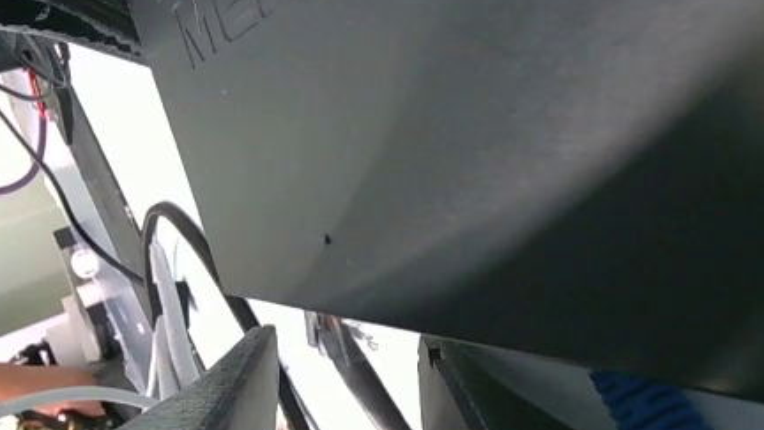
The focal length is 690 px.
I need to line up with the switch at column 542, row 66. How far sideways (centimeters)? Right by 1.9 cm
Report the depth value at the switch at column 542, row 66. (Unit: centimeters) 6.4 cm
